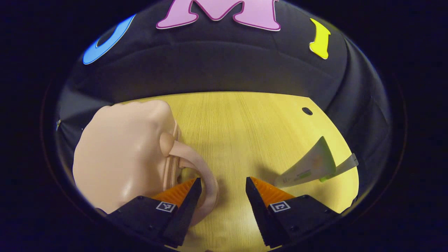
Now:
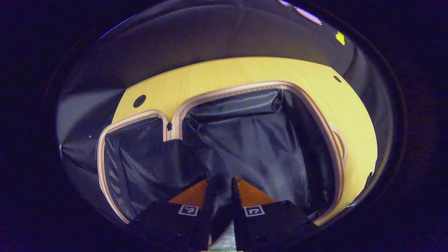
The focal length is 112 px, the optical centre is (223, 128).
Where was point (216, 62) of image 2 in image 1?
[168, 98]
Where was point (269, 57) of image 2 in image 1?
[216, 94]
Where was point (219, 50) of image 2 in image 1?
[169, 88]
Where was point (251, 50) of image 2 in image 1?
[195, 88]
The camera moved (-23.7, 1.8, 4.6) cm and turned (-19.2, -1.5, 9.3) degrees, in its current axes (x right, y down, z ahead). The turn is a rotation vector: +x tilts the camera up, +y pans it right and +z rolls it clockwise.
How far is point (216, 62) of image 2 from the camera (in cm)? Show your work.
In image 1: (168, 98)
Lens distortion: too large to triangulate
Depth ≈ 32.5 cm
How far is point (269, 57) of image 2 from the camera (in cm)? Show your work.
In image 1: (216, 94)
Lens distortion: too large to triangulate
Depth ≈ 32.8 cm
